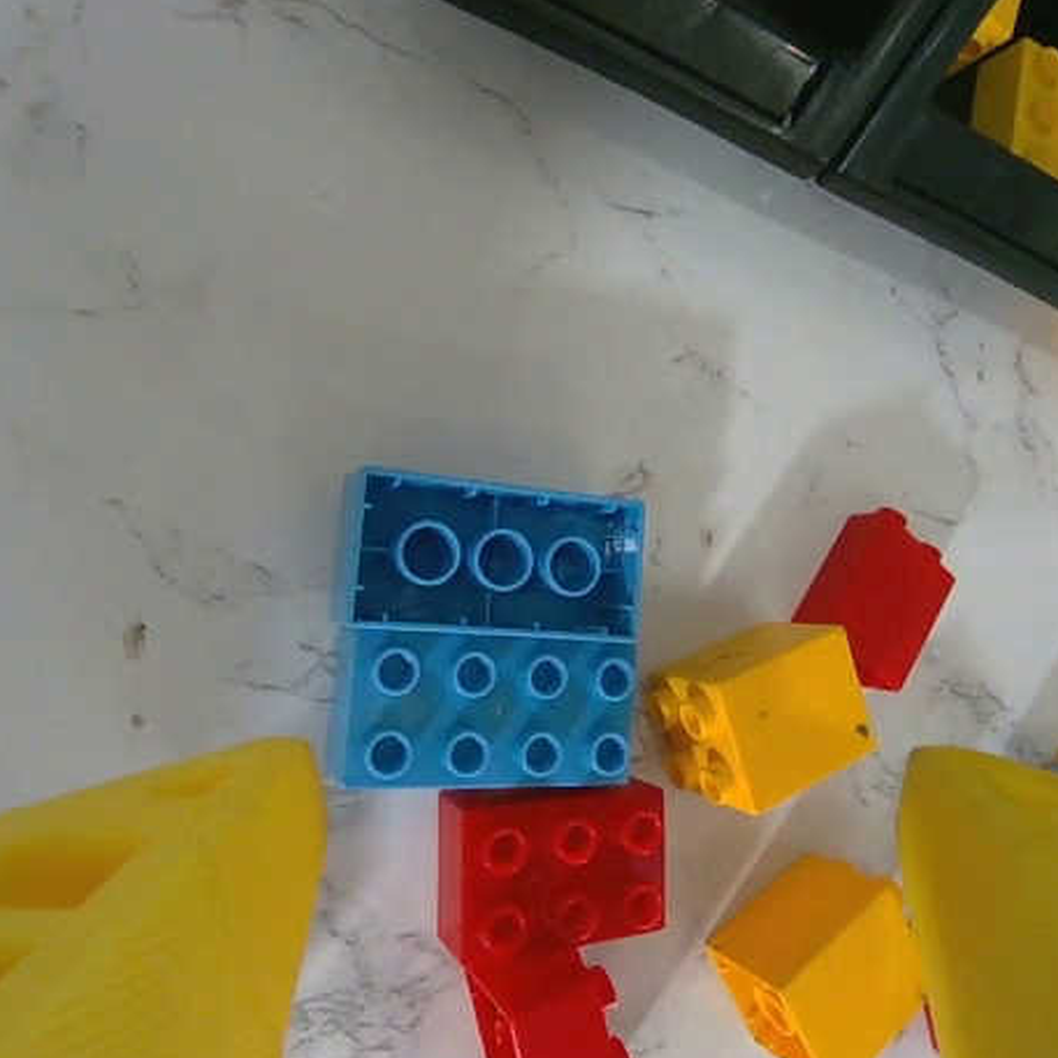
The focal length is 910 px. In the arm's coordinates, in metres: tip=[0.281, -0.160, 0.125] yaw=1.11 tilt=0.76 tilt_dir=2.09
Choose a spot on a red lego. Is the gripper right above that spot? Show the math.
Red lego: at (555, 871)
Spot straight below the gripper: (386, 695)
Error right in the picture ≈ 0.037 m
Error up in the picture ≈ -0.039 m
Picture right, in the arm's axes = (cos(yaw), sin(yaw)) = (cos(1.11), sin(1.11)) = (0.445, 0.896)
Picture up, in the arm's axes = (-sin(yaw), cos(yaw)) = (-0.896, 0.445)
Move = error right · picture right + error up · picture up = 0.037 · (0.445, 0.896) + (-0.039) · (-0.896, 0.445) = (0.051, 0.016) m
Goal = tip + move = (0.281, -0.160) + (0.051, 0.016) = (0.332, -0.144) m
Distance to move = √(0.051² + 0.016²) = 0.053 m
Lined up (within 0.02 m)? 0.053 ≥ 0.02, so no
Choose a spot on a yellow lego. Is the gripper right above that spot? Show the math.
Yellow lego: at (815, 957)
Spot straight below the gripper: (386, 695)
Error right in the picture ≈ 0.098 m
Error up in the picture ≈ -0.062 m
Picture right, in the arm's axes = (cos(yaw), sin(yaw)) = (cos(1.11), sin(1.11)) = (0.445, 0.896)
Picture up, in the arm's axes = (-sin(yaw), cos(yaw)) = (-0.896, 0.445)
Move = error right · picture right + error up · picture up = 0.098 · (0.445, 0.896) + (-0.062) · (-0.896, 0.445) = (0.099, 0.060) m
Goal = tip + move = (0.281, -0.160) + (0.099, 0.060) = (0.380, -0.100) m
Distance to move = √(0.099² + 0.060²) = 0.116 m
Lined up (within 0.02 m)? 0.116 ≥ 0.02, so no
